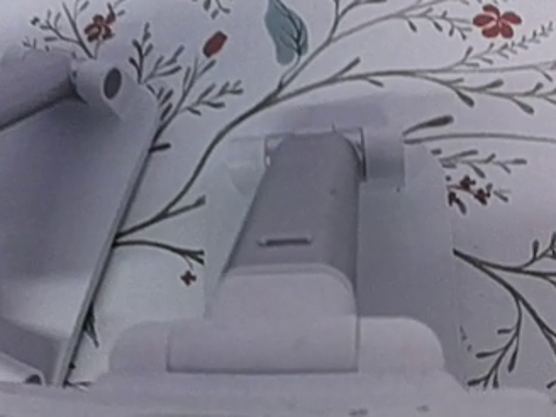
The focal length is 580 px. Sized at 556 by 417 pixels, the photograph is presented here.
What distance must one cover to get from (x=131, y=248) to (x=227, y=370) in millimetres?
103

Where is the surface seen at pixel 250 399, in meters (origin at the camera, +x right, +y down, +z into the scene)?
(-0.004, 0.022, 0.065)

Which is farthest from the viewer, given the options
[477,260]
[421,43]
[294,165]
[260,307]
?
[421,43]

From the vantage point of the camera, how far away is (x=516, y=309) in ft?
0.467

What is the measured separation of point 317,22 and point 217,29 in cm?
3.4

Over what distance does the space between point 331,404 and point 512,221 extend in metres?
0.107

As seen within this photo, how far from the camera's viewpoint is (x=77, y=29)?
7.87 inches

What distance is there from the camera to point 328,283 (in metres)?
0.083

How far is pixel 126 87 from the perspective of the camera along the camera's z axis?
0.170 meters

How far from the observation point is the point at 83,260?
16.4cm

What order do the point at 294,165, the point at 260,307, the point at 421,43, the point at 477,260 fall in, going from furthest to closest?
the point at 421,43
the point at 477,260
the point at 294,165
the point at 260,307

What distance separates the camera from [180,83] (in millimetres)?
183

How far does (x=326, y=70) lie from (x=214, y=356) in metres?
0.120

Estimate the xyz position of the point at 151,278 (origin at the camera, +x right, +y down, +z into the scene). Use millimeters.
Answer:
(-37, 20, 165)

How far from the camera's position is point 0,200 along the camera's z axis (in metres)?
0.176

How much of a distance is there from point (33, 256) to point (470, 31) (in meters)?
0.153

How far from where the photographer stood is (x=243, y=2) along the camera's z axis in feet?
0.618

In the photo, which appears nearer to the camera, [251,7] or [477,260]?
[477,260]

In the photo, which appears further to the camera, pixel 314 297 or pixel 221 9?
pixel 221 9

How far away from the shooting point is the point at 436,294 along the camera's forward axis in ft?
0.480

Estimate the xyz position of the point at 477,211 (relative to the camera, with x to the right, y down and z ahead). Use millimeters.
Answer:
(55, 1, 152)

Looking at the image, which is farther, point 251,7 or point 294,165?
point 251,7

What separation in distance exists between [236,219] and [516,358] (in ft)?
0.282
